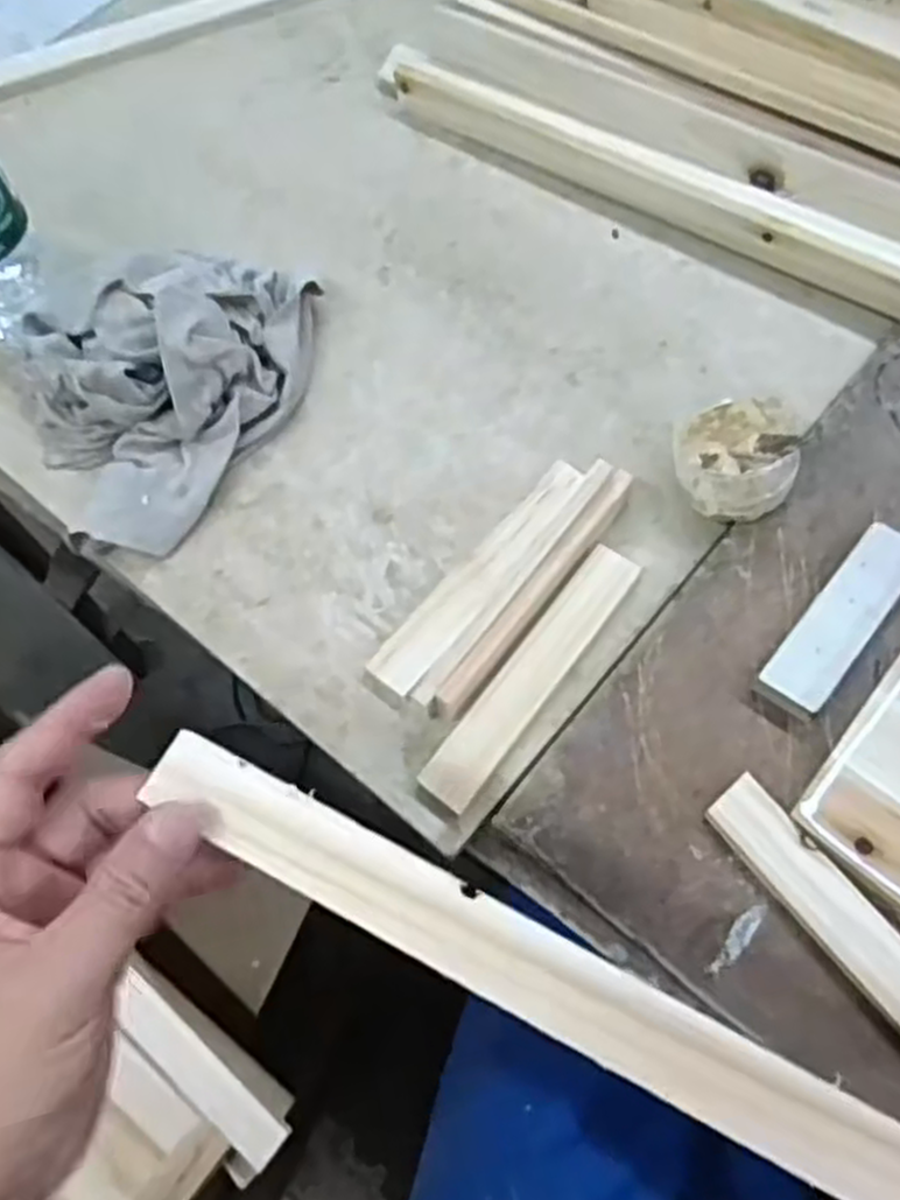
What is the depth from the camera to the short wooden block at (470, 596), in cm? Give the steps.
Opposite edges: (569, 463), (385, 699)
Actual size parallel to the image plane ~ 15.6 cm
Size in pixels = sqrt((569 - 385)**2 + (699 - 463)**2) = 299 px
Focal length ~ 910 px
Depth = focal length * actual size / size in pixels = 910 * 15.6 / 299 = 47.5 cm
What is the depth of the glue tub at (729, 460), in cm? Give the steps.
Opposite edges: (673, 460), (801, 460)
Actual size parallel to the image plane ~ 7.0 cm
Size in pixels = 801 - 673 = 128 px
Depth = focal length * actual size / size in pixels = 910 * 7.0 / 128 = 49.8 cm
